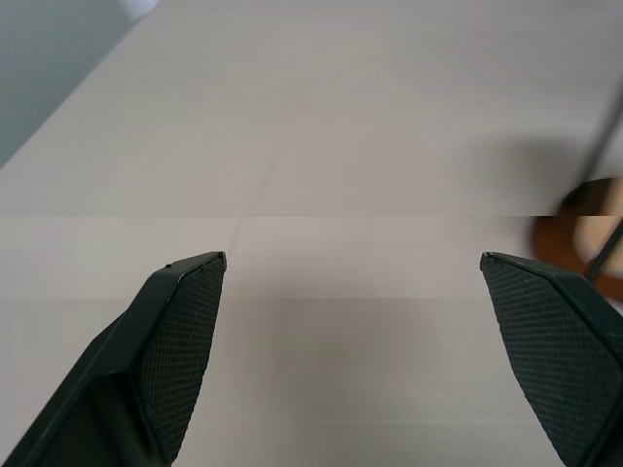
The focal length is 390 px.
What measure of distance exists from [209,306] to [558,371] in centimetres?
7.4

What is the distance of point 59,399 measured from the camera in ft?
0.184

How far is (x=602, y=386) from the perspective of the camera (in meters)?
0.061

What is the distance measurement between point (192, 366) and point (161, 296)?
0.018 m

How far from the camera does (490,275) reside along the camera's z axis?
10.1 centimetres

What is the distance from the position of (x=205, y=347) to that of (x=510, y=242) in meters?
0.262

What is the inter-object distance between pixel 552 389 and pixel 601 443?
1.2 cm

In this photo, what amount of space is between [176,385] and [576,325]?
73mm

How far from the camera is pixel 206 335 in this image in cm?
8.9

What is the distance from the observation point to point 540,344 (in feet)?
0.254

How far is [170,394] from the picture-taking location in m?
0.068

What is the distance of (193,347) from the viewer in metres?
0.078

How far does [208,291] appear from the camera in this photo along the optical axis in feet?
0.294

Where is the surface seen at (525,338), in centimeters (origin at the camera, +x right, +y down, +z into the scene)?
(4.7, 2.3, 8.3)

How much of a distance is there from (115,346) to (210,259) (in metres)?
0.035

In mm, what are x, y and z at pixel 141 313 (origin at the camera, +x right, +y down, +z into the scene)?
(-29, 14, 66)

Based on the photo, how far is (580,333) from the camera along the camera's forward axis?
6.6 centimetres

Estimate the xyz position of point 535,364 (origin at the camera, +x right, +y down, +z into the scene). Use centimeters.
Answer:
(4.7, 2.7, 7.9)
